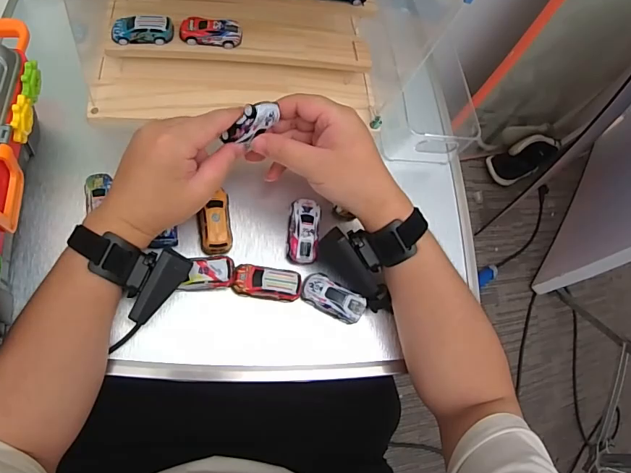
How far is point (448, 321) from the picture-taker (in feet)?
1.279

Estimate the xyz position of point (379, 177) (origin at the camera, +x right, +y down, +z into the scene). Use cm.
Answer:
(5.5, -4.9, 37.6)

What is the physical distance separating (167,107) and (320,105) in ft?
0.565

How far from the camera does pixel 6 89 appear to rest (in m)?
0.286

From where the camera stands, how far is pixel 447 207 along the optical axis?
1.696ft

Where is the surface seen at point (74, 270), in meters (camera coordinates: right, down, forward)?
(-0.186, 0.031, 0.311)

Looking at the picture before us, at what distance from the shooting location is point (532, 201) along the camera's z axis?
1545 mm

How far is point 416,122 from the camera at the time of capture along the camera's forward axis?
1.773ft

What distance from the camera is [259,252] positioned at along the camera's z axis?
1.413 ft

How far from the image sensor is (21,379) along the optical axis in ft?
0.890

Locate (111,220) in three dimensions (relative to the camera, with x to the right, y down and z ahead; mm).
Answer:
(-162, -11, 330)

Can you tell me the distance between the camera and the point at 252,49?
443 mm

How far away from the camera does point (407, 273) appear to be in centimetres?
39.7
